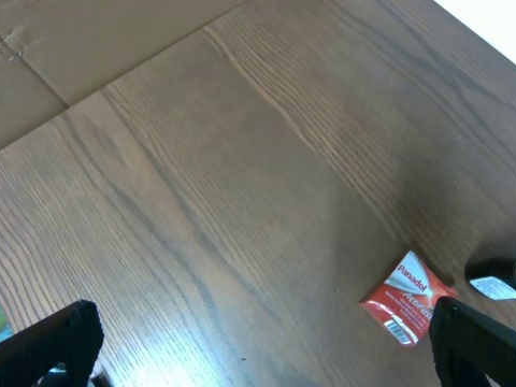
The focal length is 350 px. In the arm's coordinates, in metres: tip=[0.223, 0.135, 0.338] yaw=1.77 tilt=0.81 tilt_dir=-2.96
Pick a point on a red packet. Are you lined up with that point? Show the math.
Red packet: at (401, 302)
Going straight down, the gripper lands at: (251, 321)
Gap right in the image: about 0.169 m
Gap up in the image: about 0.020 m
Image right, in the arm's axes = (cos(yaw), sin(yaw)) = (cos(1.77), sin(1.77)) = (-0.198, 0.980)
Image up, in the arm's axes = (-sin(yaw), cos(yaw)) = (-0.980, -0.198)
Move = gap right * image right + gap up * image up = 0.169 * (-0.198, 0.980) + 0.020 * (-0.980, -0.198) = (-0.053, 0.162) m
Target = tip + move = (0.223, 0.135) + (-0.053, 0.162) = (0.170, 0.297) m
Distance to move = sqrt((-0.053)^2 + 0.162^2) = 0.170 m
Lined up (within 0.02 m)? 0.170 >= 0.02, so no
